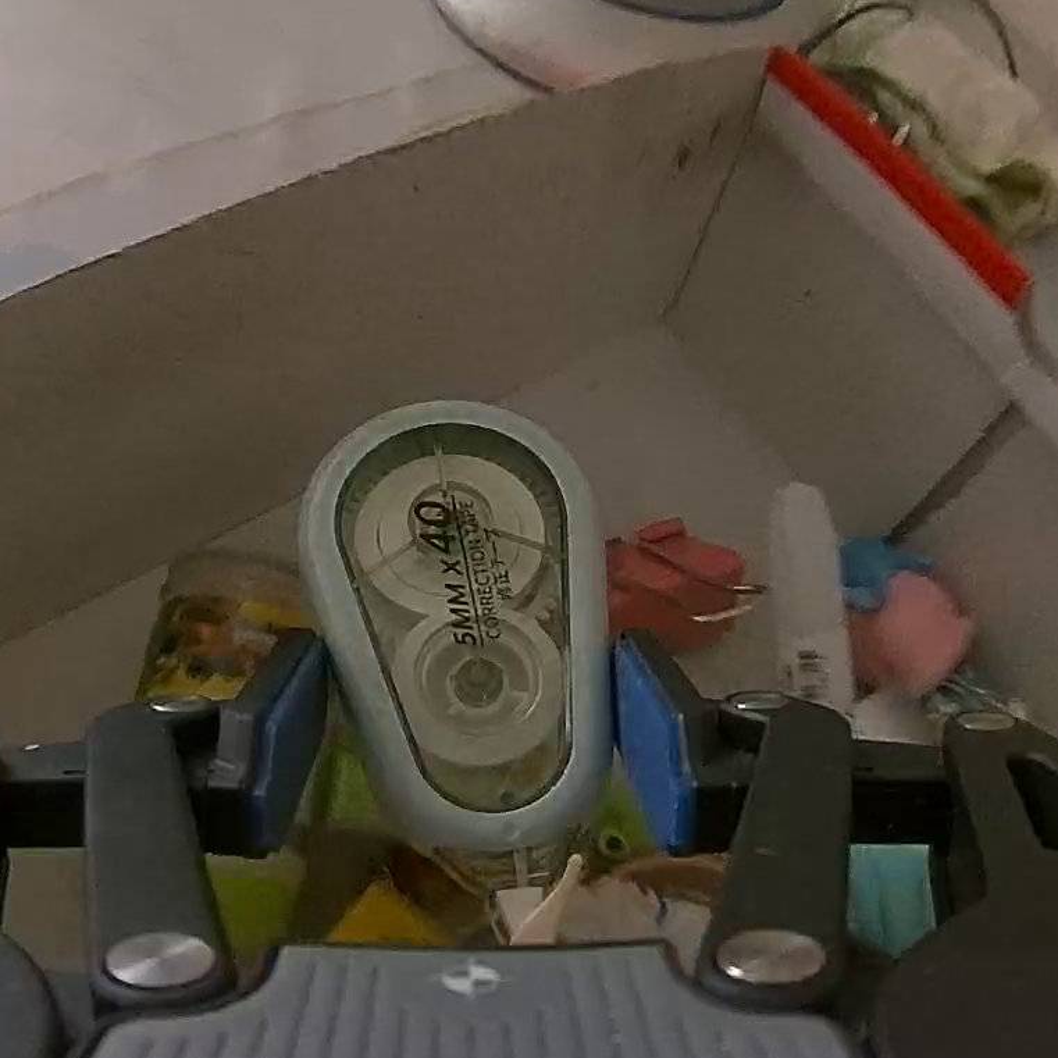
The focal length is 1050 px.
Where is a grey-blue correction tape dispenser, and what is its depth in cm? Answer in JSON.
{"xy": [455, 633], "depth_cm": 14.4}
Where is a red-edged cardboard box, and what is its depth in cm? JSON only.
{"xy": [883, 174], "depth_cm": 22.3}
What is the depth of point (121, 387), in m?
0.193
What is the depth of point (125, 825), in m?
0.076
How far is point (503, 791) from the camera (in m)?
0.133
